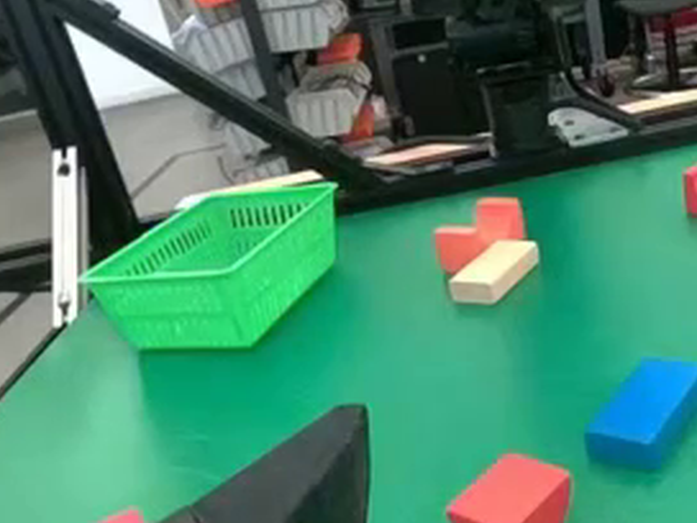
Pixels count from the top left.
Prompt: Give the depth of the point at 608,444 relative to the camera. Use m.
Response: approx. 0.318 metres

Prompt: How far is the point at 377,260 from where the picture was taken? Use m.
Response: approx. 0.589 metres

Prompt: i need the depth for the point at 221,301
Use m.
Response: approx. 0.482 metres

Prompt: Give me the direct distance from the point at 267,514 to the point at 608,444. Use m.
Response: approx. 0.273 metres

